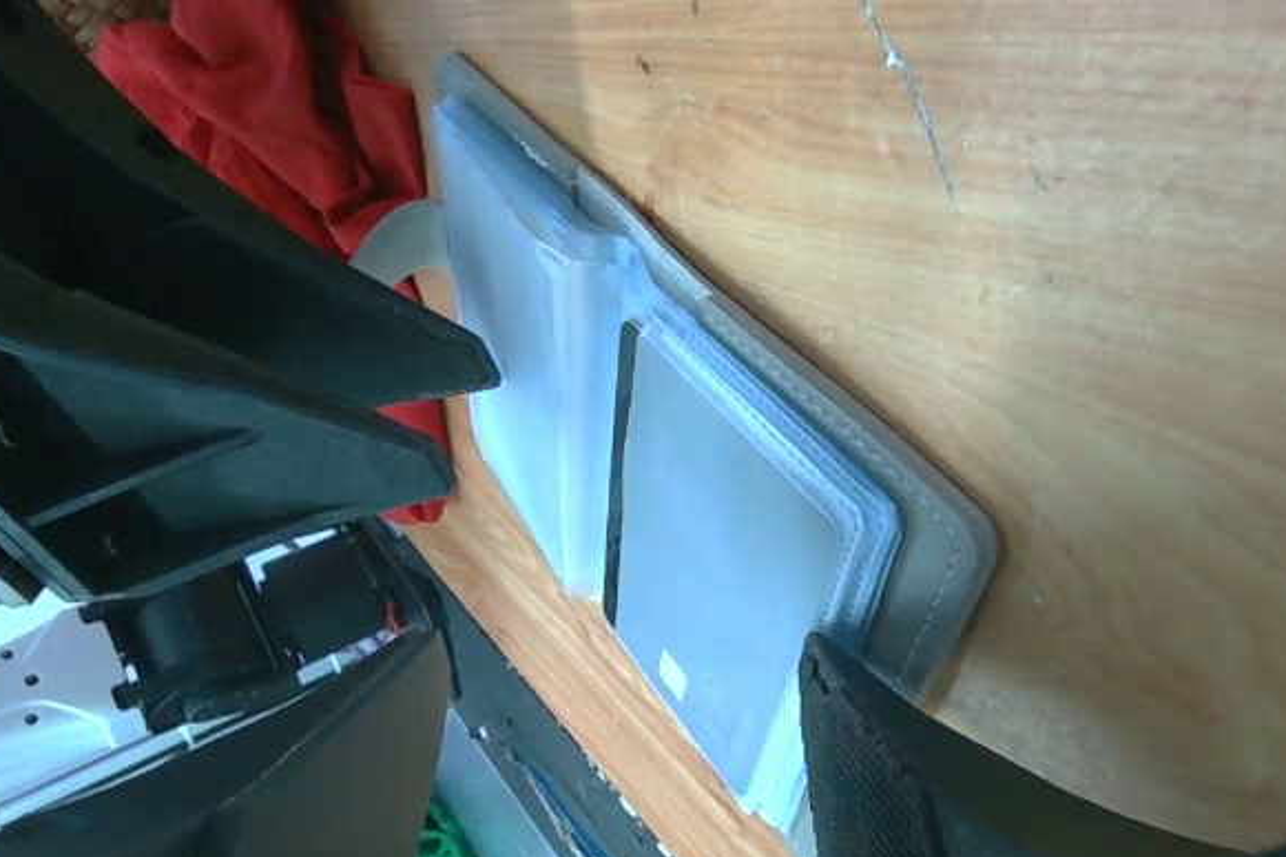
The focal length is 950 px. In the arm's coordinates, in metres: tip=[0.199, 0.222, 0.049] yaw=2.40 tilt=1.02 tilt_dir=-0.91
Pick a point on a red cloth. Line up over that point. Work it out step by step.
Red cloth: at (213, 67)
Spot straight below the gripper: (743, 590)
Offset right in the image ≈ -0.226 m
Offset up in the image ≈ 0.033 m
Image right, in the arm's axes = (cos(yaw), sin(yaw)) = (cos(2.40), sin(2.40)) = (-0.737, 0.675)
Image up, in the arm's axes = (-sin(yaw), cos(yaw)) = (-0.675, -0.737)
Move = offset right × image right + offset up × image up = -0.226 × (-0.737, 0.675) + 0.033 × (-0.675, -0.737) = (0.144, -0.177) m
New position = tip + move = (0.199, 0.222) + (0.144, -0.177) = (0.343, 0.045) m
Length of the move = √(0.144² + (-0.177)²) = 0.228 m
Already lined up (within 0.02 m)? 0.228 ≥ 0.02, so no
